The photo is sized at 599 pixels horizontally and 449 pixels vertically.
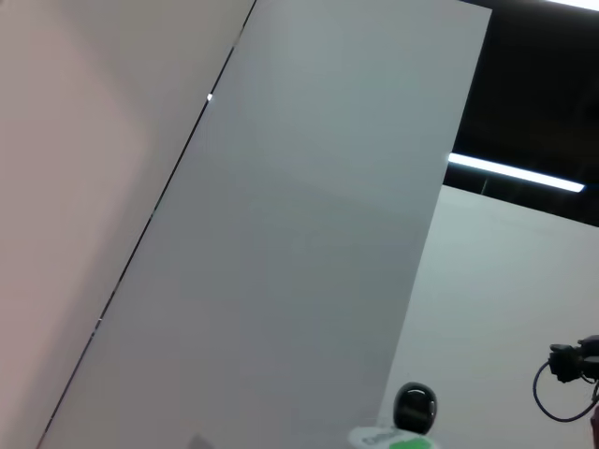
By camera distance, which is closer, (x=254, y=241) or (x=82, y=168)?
(x=82, y=168)

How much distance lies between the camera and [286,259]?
825 mm

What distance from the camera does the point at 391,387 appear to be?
2566 millimetres

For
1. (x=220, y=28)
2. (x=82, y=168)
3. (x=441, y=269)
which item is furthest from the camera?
(x=441, y=269)

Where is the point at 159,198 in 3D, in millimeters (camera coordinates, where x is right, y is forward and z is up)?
(-204, 870, 43)

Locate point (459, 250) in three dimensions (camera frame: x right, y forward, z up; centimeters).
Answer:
(81.4, 281.2, -11.4)

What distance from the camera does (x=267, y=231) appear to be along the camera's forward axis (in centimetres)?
84.4

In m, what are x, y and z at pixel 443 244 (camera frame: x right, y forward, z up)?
(0.741, 2.828, -0.087)

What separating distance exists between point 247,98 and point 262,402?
0.481 meters

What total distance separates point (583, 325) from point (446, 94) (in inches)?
84.36

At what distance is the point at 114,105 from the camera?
70.3 cm

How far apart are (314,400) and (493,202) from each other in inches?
94.45

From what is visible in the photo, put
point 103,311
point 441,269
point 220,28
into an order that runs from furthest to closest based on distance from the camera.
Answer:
1. point 441,269
2. point 220,28
3. point 103,311

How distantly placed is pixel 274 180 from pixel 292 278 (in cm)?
16.1

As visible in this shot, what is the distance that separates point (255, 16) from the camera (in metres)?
1.001

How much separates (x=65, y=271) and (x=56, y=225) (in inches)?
2.67

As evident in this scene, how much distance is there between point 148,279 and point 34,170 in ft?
0.875

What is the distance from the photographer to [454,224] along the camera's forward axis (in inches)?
112.89

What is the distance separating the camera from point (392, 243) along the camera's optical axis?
830 mm

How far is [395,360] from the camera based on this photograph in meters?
2.619

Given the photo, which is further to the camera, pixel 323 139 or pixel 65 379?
pixel 323 139

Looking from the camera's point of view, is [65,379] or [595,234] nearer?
[65,379]

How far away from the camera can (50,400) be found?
737mm
